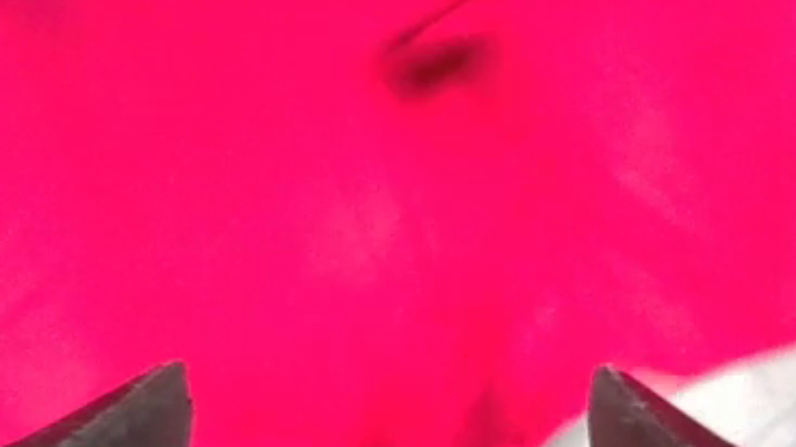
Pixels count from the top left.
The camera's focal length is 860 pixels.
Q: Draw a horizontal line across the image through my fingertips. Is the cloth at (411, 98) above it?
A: Yes.
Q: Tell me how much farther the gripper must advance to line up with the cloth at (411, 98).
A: I'd say 99 mm.
